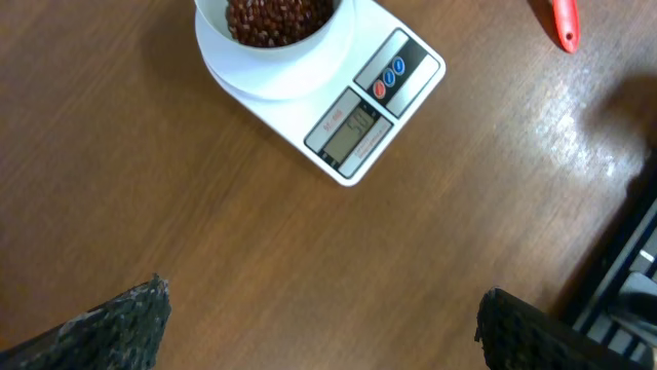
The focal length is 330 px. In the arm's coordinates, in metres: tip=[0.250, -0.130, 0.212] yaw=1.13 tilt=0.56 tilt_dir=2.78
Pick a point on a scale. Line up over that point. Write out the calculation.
Scale: at (336, 94)
Spot straight below the gripper: (338, 244)
Gap right in the picture ≈ -0.004 m
Gap up in the picture ≈ 0.139 m
Picture right, in the arm's axes = (cos(yaw), sin(yaw)) = (cos(1.13), sin(1.13)) = (0.427, 0.904)
Picture up, in the arm's axes = (-sin(yaw), cos(yaw)) = (-0.904, 0.427)
Move = gap right * picture right + gap up * picture up = -0.004 * (0.427, 0.904) + 0.139 * (-0.904, 0.427) = (-0.127, 0.056) m
Goal = tip + move = (0.250, -0.130) + (-0.127, 0.056) = (0.123, -0.074) m
Length of the move = sqrt((-0.127)^2 + 0.056^2) = 0.139 m
Lined up to begin with (within 0.02 m)? 0.139 >= 0.02, so no
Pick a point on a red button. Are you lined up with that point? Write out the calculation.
Red button: at (380, 87)
Spot straight below the gripper: (338, 244)
Gap right in the picture ≈ 0.037 m
Gap up in the picture ≈ 0.146 m
Picture right, in the arm's axes = (cos(yaw), sin(yaw)) = (cos(1.13), sin(1.13)) = (0.427, 0.904)
Picture up, in the arm's axes = (-sin(yaw), cos(yaw)) = (-0.904, 0.427)
Move = gap right * picture right + gap up * picture up = 0.037 * (0.427, 0.904) + 0.146 * (-0.904, 0.427) = (-0.116, 0.096) m
Goal = tip + move = (0.250, -0.130) + (-0.116, 0.096) = (0.134, -0.034) m
Length of the move = sqrt((-0.116)^2 + 0.096^2) = 0.151 m
Lined up (within 0.02 m)? 0.151 >= 0.02, so no
